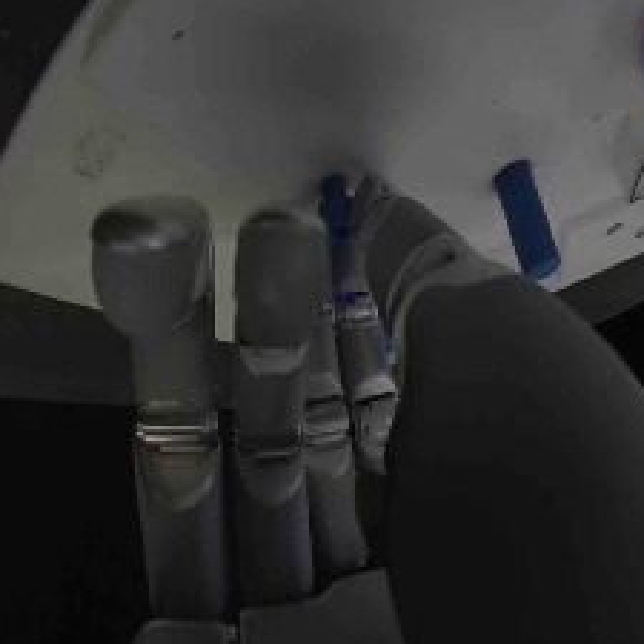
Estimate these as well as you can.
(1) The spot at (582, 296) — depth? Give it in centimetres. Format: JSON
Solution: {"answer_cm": 39.1}
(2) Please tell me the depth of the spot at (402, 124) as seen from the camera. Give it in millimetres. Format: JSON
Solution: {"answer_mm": 111}
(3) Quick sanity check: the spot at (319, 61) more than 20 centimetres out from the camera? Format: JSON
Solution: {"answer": false}
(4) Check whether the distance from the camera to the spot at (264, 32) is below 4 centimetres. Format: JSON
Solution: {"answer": false}
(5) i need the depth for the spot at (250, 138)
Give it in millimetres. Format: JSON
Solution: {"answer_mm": 106}
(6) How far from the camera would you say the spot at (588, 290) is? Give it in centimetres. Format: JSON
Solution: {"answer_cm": 37.8}
